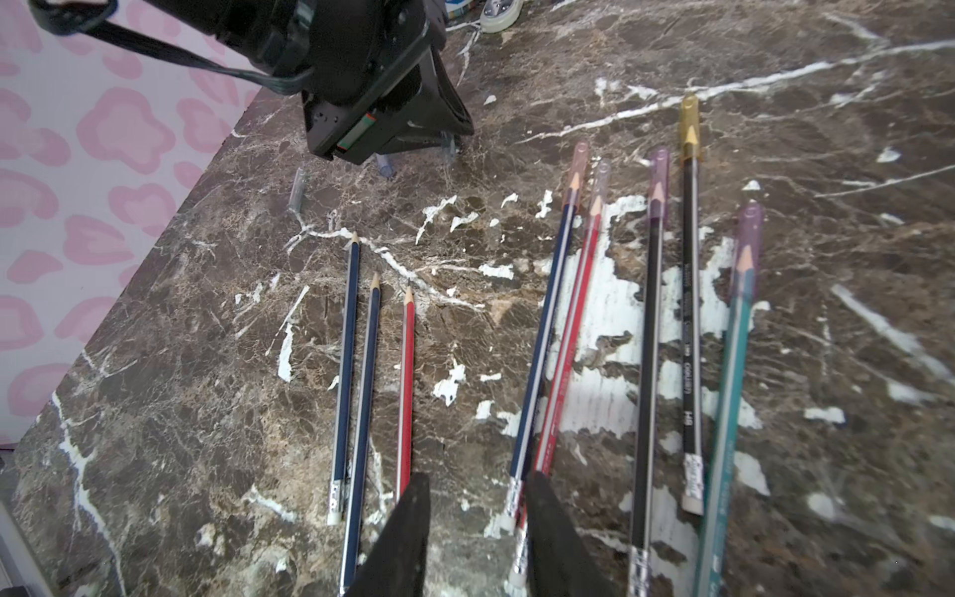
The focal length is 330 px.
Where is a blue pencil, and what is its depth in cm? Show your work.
Position in the image: (343, 411)
Edge pixels: (334, 524), (356, 233)
Apparent span = sqrt((356 - 334)^2 + (524 - 233)^2) = 292 px
Physical span: about 17.6 cm
Distance = focal length * physical span / apparent span = 330 * 17.6 / 292 = 19.9 cm
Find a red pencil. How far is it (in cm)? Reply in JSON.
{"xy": [409, 297], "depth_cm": 21.7}
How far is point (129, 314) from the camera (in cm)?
34.1
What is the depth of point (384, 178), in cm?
27.9
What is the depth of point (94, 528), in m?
0.239
